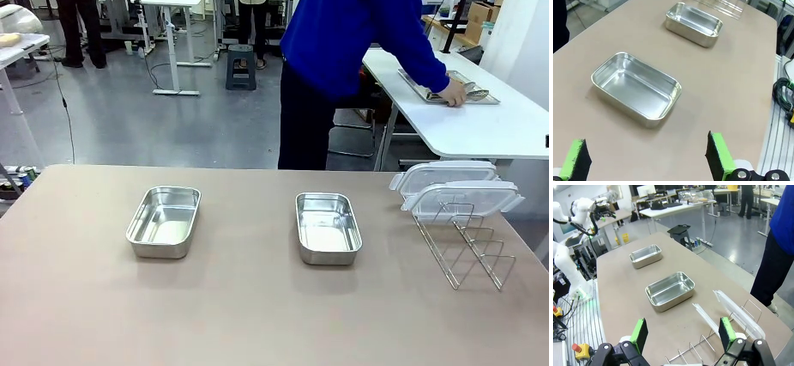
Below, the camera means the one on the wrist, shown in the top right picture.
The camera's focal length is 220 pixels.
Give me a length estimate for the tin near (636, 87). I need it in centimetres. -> 19.0
